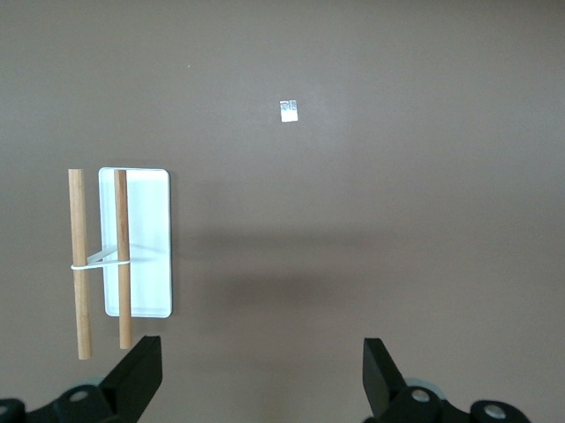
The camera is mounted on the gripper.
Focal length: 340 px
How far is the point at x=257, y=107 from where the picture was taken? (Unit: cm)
51.1 centimeters

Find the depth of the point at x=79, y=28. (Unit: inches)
19.4 inches

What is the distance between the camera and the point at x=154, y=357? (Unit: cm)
14.3 centimeters

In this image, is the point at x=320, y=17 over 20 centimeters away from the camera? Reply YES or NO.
YES

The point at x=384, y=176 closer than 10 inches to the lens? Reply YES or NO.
NO

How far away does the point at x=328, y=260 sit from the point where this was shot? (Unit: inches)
21.5 inches

